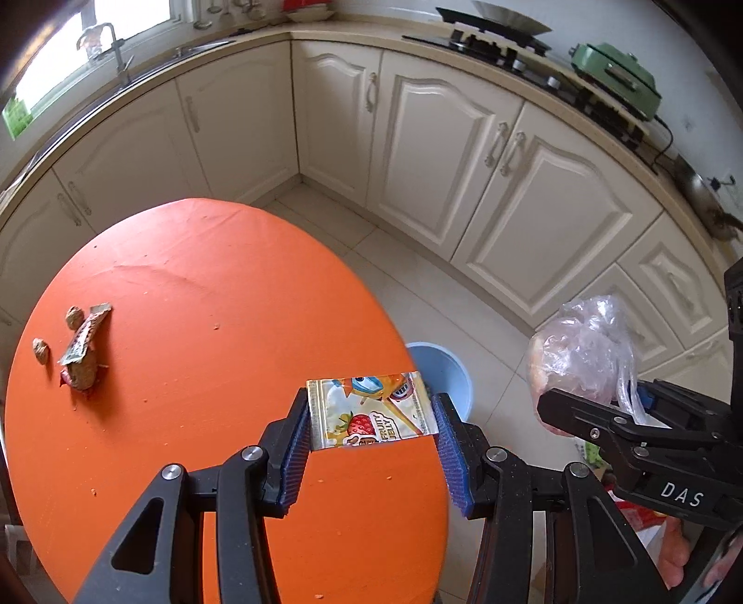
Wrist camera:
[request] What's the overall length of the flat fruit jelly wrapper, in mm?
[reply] 48 mm
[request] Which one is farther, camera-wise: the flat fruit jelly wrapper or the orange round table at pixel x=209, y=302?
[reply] the orange round table
